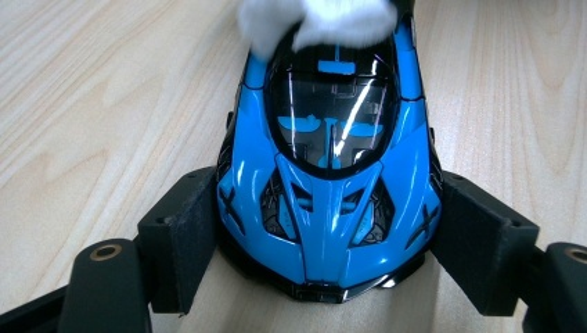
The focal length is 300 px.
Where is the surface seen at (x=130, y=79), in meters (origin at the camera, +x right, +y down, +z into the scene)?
(-0.073, -0.039, 0.135)

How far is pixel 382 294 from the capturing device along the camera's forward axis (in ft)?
0.31

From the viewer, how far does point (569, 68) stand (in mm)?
137

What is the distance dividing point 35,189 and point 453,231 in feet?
0.47

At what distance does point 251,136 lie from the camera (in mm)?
82

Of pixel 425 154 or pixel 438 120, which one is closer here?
pixel 425 154

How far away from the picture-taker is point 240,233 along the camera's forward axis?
7.6cm

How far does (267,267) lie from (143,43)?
128 millimetres

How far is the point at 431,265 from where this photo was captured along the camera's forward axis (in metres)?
0.10

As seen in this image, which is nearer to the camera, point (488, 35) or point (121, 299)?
point (121, 299)

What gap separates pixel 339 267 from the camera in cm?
7.9

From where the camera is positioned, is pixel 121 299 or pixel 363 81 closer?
pixel 121 299

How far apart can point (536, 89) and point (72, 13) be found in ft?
0.75

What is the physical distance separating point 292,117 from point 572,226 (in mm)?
106

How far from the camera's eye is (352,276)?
0.08 meters

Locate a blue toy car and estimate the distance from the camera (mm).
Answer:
(330,172), 79 mm

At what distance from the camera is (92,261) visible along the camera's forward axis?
5.8 cm

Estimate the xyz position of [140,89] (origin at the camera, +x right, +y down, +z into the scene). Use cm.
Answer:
(-6.8, -3.4, 13.2)
